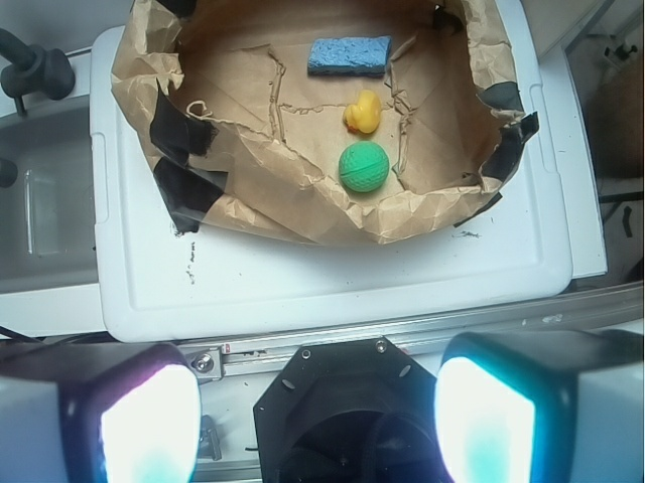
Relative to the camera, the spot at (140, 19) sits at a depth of 19.8cm.
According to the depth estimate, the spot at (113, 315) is 28.0cm from the camera.
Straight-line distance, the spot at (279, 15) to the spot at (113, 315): 30.4cm.
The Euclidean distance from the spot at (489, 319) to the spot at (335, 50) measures 26.6cm.
